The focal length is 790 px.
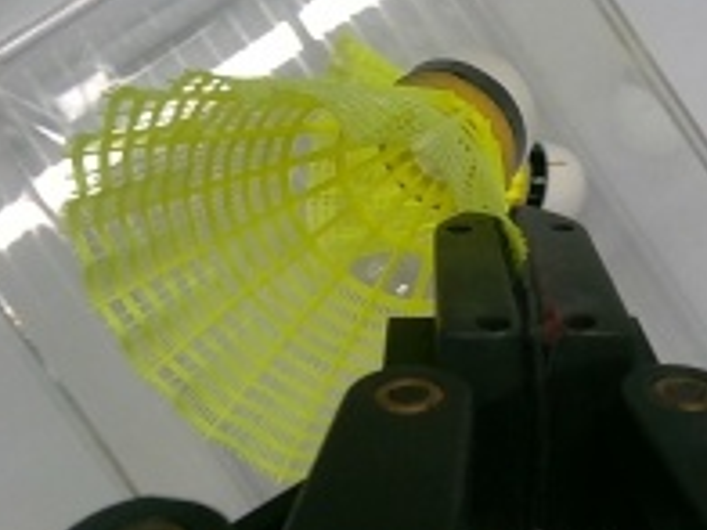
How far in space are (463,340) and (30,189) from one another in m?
0.213

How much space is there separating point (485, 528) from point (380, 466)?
2.4 centimetres

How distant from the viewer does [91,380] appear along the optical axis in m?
0.258

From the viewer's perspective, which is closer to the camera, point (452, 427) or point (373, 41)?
point (452, 427)

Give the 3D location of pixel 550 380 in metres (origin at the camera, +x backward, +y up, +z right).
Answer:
(-0.082, -0.013, 0.021)

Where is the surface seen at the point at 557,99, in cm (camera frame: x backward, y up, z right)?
(-25.4, 5.4, 6.7)

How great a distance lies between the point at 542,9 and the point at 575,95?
0.030 m

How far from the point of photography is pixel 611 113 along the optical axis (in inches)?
9.94

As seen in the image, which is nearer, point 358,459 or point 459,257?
point 358,459

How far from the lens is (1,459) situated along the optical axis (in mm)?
258

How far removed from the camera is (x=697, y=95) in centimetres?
25.1

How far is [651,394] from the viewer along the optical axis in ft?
0.249

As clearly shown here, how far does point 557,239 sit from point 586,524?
43mm

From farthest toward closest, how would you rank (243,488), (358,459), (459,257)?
(243,488) > (459,257) > (358,459)

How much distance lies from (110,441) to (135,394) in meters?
0.017

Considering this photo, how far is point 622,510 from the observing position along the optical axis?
79 millimetres

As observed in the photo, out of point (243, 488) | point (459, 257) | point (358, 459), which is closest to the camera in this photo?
point (358, 459)

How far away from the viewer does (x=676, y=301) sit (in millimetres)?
247

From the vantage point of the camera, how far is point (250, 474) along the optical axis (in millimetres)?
251

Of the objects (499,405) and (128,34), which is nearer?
(499,405)

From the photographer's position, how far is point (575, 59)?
0.835ft

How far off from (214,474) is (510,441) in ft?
0.605

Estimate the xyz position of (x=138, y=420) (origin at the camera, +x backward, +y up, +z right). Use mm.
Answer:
(-255, -49, -67)
